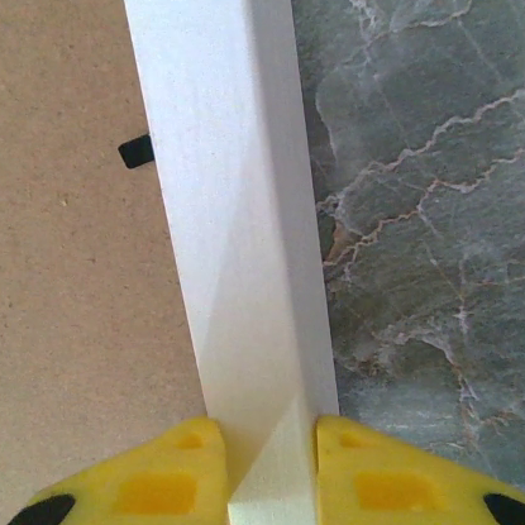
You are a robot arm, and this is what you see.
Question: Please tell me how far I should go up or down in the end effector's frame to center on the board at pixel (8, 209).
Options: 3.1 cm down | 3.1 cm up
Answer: 3.1 cm up

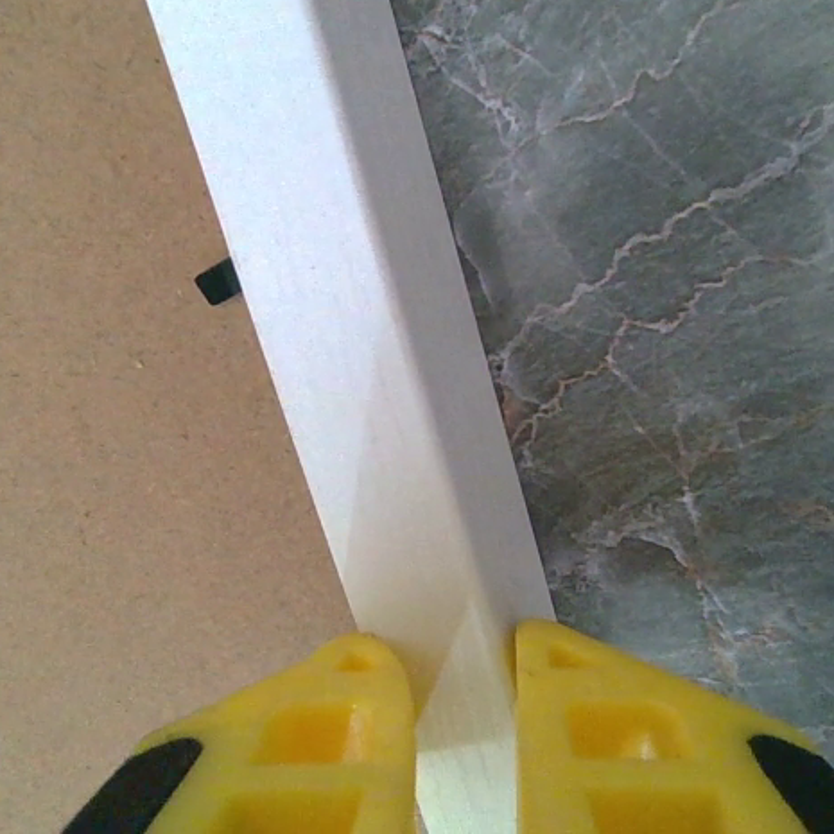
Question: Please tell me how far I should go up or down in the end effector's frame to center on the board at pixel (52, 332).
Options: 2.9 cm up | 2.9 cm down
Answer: 2.9 cm up

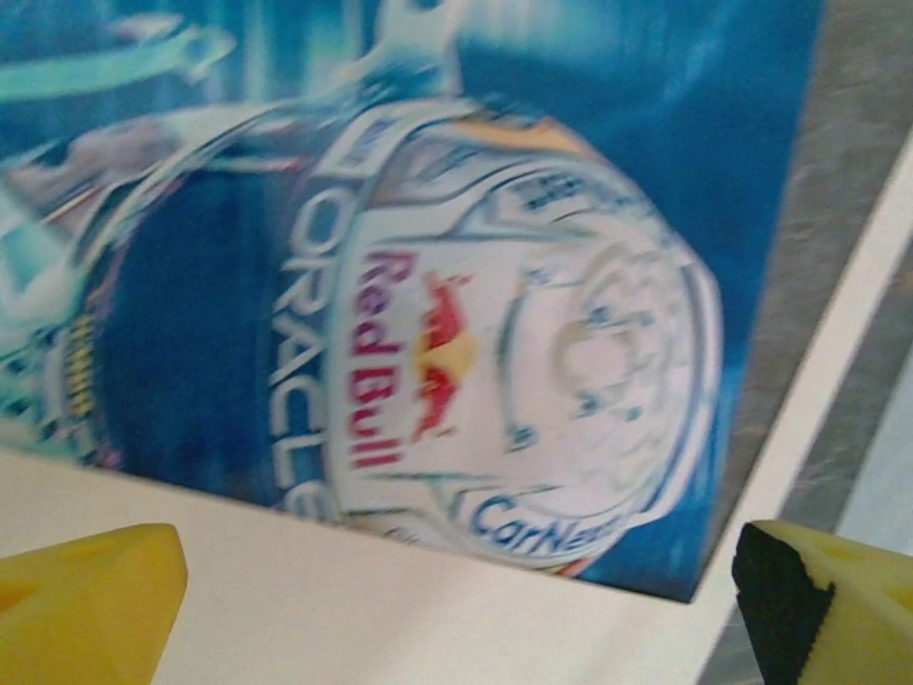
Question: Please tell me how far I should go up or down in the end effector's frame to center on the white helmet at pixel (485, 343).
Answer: 1.2 cm up.

